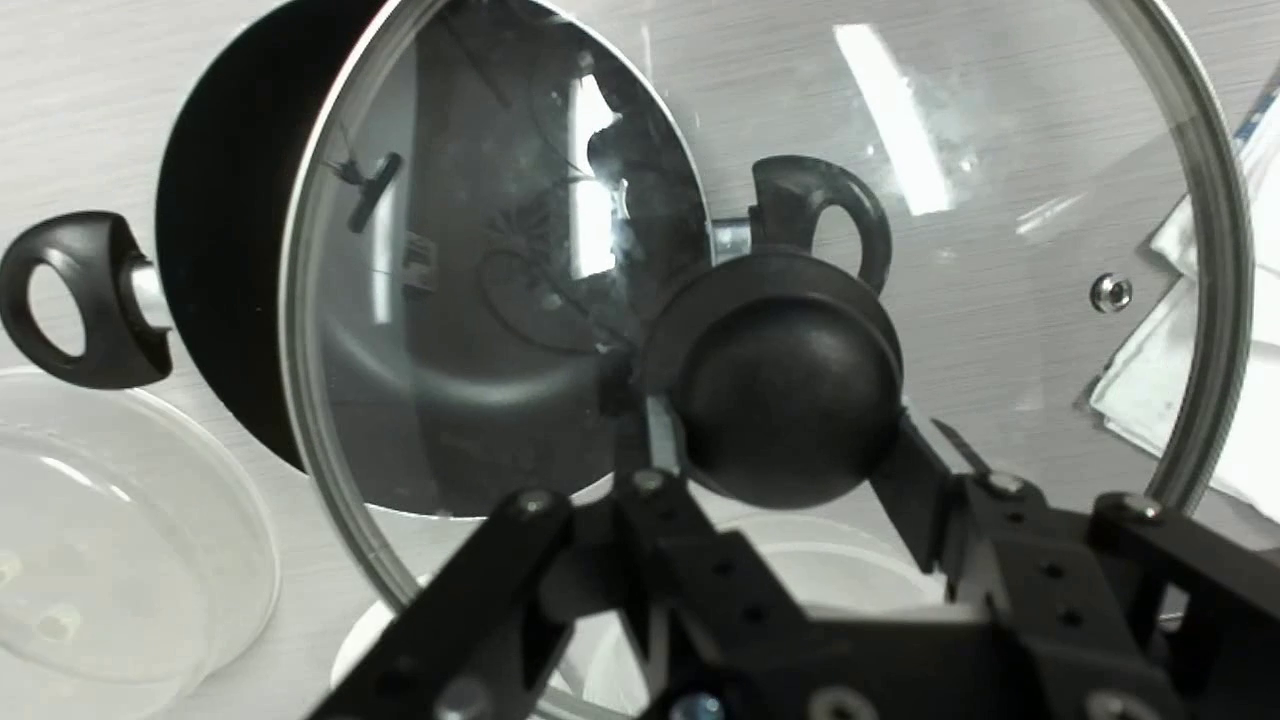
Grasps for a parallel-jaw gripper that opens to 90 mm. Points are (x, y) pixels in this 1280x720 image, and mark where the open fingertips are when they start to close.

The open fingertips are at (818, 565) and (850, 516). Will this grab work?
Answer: Yes

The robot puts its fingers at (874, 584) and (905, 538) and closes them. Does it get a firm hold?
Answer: Yes

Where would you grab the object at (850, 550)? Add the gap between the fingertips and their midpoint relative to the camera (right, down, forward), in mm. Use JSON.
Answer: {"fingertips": [[827, 565], [857, 521]], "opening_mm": 37, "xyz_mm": [128, 116, 467]}

